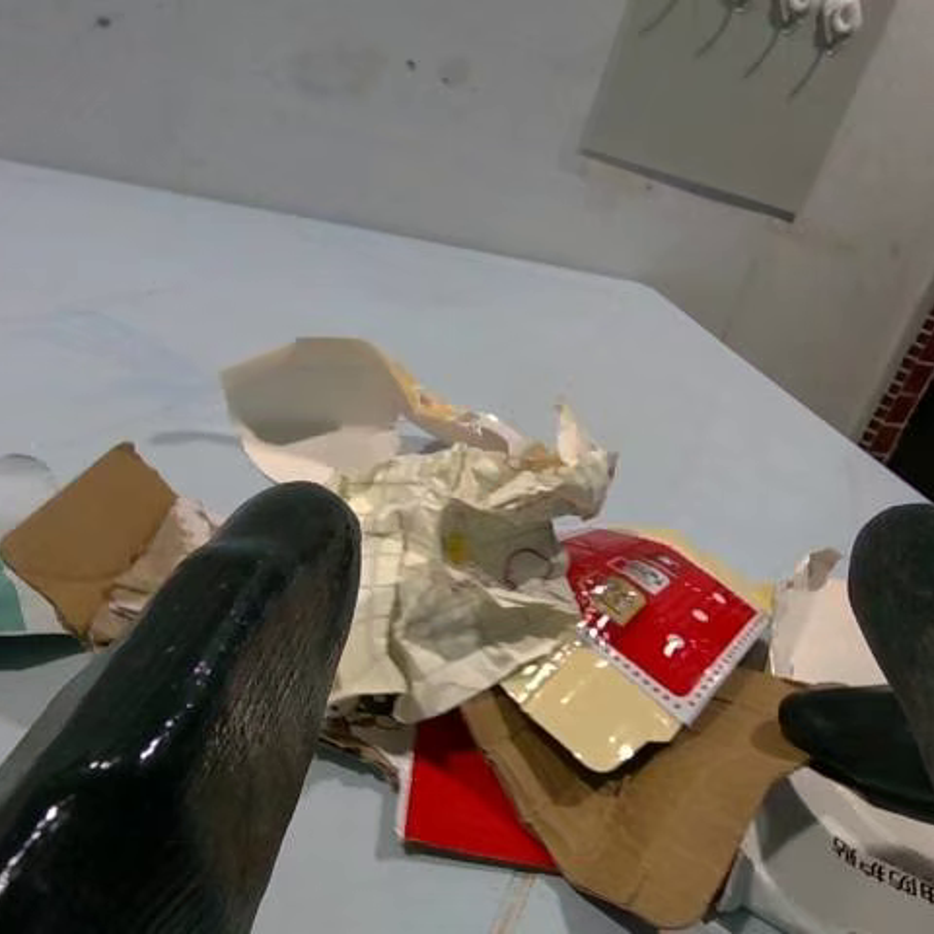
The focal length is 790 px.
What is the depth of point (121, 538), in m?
0.225
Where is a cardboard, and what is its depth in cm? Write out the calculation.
Position in the image: (92, 530)
Endpoints: (42, 592), (162, 479)
Size in the image = √((162 - 42)² + (592 - 479)²) = 165 px
Actual size ≈ 4.6 cm
Depth = focal length × actual size / size in the image = 790 × 4.6 / 165 = 22.0 cm
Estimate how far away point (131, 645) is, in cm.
6.4
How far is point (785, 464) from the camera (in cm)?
54.0
